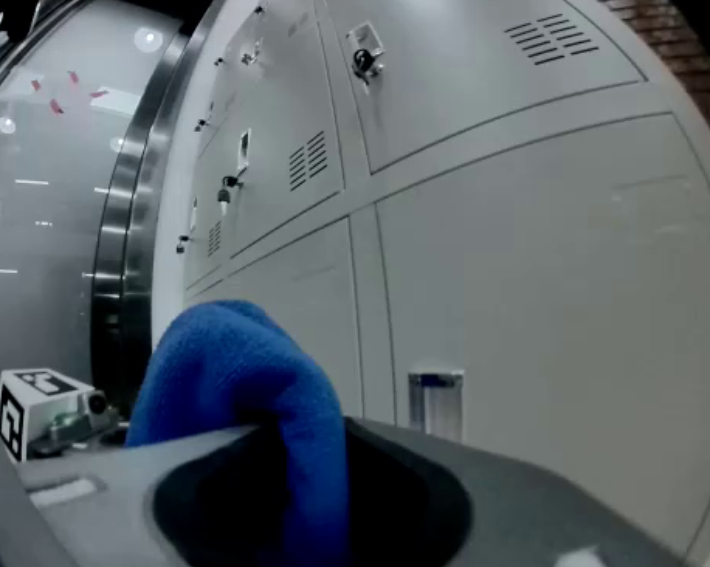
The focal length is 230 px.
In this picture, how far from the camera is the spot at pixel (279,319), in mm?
about 280 millimeters
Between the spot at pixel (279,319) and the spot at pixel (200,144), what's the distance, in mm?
about 794 millimeters
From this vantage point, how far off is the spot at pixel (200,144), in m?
about 0.656 meters
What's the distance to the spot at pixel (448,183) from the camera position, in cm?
about 17.7 centimeters
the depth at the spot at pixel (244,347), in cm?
about 7.5 centimeters
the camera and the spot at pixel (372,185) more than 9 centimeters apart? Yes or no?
yes
